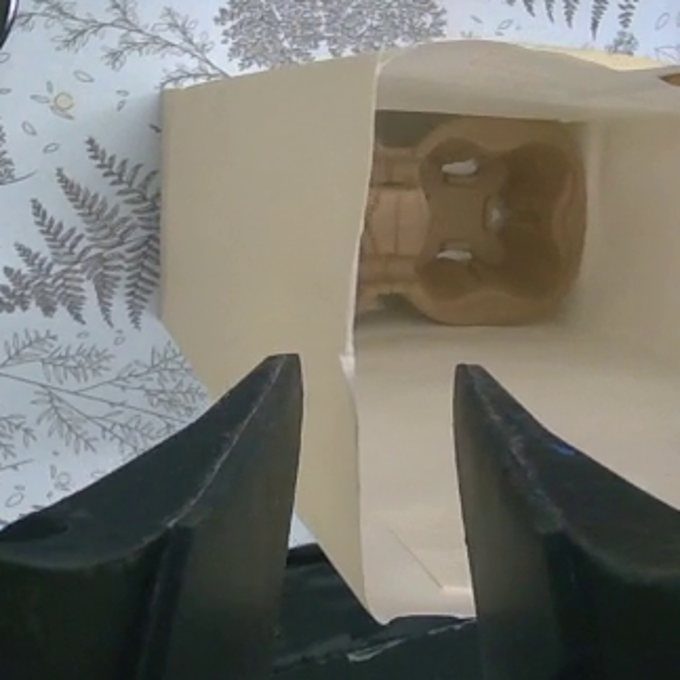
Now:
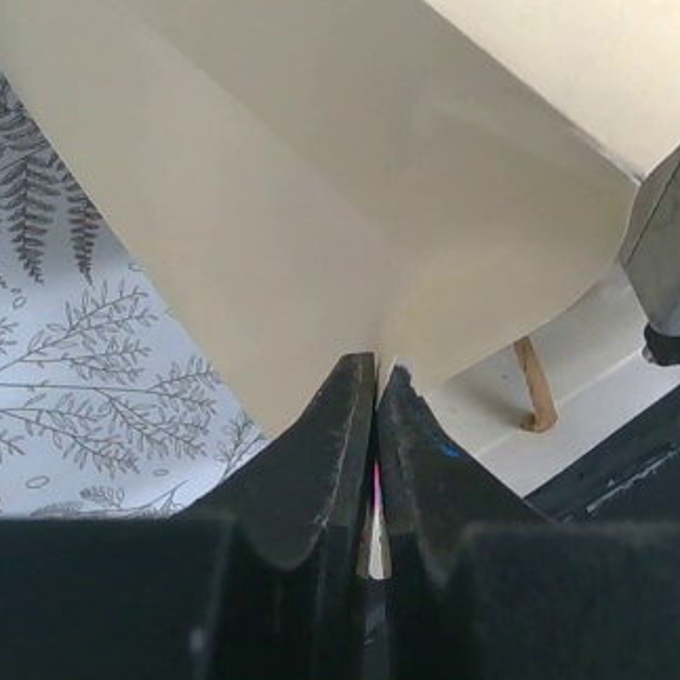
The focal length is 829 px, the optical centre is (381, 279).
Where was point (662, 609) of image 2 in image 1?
on the gripper
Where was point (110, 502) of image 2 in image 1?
hidden
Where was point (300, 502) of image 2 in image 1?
on the gripper
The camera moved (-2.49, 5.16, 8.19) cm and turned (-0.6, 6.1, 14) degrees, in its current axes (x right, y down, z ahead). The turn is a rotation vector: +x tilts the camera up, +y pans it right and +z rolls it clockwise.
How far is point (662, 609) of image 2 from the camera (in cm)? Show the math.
In image 1: it moves with the camera, so can't triangulate
Estimated depth ≈ 3.1 cm
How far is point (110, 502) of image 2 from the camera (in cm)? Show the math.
In image 1: hidden, so can't triangulate
Estimated depth ≈ 32.4 cm
